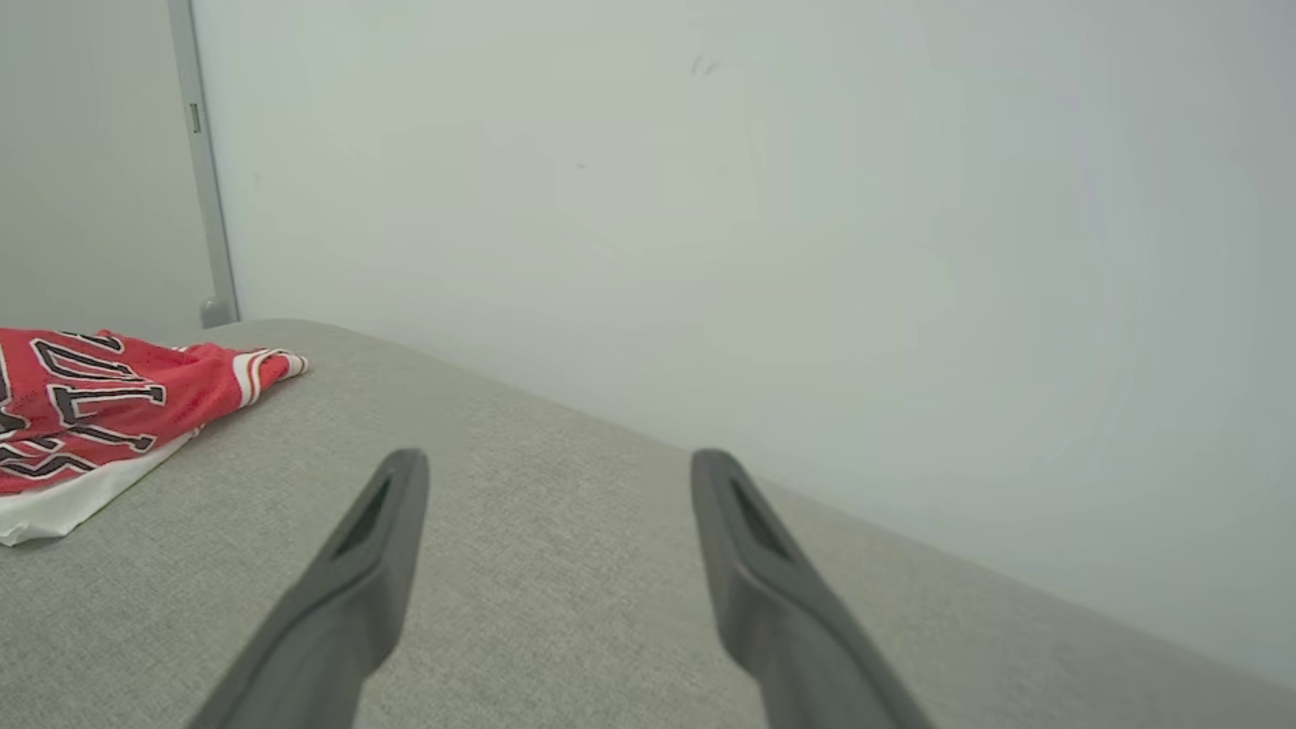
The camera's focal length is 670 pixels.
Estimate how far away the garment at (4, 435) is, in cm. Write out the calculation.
Actual size ≈ 11.7 cm
Opposite edges: (2, 543), (6, 329)
Apparent size = √((6 - 2)² + (543 - 329)²) = 214 px
Depth = focal length · actual size / apparent size = 670 · 11.7 / 214 = 36.6 cm
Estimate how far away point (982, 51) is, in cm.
42.8
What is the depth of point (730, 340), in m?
0.593
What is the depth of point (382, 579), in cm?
8.3
